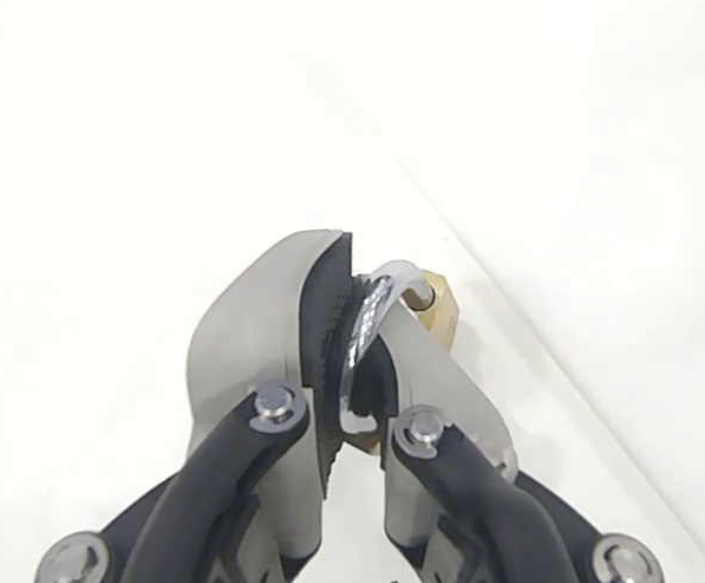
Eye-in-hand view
farther item, the silver shackle @ <365, 339> vs the point at <50, 375>: point at <50, 375>
the point at <43, 72> camera depth (centimeters): 17.9
the point at <699, 500> camera depth (centimeters): 15.8
nearer to lens (the point at <258, 375> / the point at <399, 234>): point at <258, 375>
